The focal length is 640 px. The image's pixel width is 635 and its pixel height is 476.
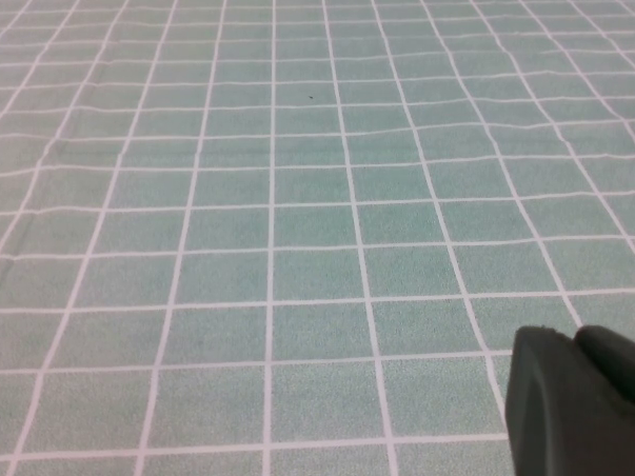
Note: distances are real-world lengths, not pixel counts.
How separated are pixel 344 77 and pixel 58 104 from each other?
0.20 metres

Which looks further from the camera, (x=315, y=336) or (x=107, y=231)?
(x=107, y=231)

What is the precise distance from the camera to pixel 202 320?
295mm

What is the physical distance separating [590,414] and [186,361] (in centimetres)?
22.0

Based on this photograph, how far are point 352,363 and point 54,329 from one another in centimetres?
13.6

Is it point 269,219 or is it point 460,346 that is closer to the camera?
point 460,346

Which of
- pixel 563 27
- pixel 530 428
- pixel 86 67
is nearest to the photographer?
pixel 530 428

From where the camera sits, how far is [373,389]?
267 millimetres

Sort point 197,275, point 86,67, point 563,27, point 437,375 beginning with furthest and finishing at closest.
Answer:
point 563,27 → point 86,67 → point 197,275 → point 437,375

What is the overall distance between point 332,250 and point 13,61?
320 millimetres

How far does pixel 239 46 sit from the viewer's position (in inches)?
20.33

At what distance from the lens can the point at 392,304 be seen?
0.30 m

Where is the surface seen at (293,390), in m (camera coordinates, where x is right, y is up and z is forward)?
(-0.010, -0.064, 0.266)

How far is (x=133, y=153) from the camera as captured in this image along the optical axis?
400 millimetres

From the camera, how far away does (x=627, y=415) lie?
0.08 m

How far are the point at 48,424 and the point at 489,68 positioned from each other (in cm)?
38.9

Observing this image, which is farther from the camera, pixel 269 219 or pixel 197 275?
pixel 269 219

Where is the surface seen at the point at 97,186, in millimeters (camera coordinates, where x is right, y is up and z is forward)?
(-128, 30, 373)

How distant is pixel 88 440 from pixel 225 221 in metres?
0.14

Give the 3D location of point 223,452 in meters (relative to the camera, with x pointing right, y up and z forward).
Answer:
(-0.036, -0.082, 0.245)

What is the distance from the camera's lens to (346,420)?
0.26 m

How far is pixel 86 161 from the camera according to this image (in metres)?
0.39

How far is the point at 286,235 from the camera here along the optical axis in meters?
0.34
